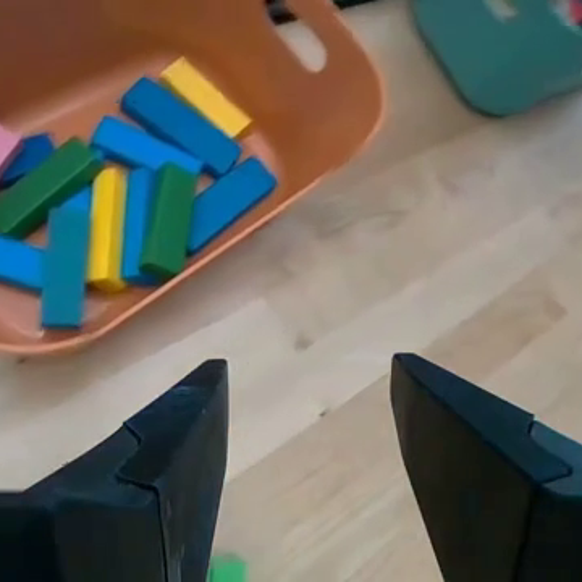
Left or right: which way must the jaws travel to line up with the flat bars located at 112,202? Left.
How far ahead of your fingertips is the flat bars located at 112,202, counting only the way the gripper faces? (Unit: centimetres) Around 23.0 cm.
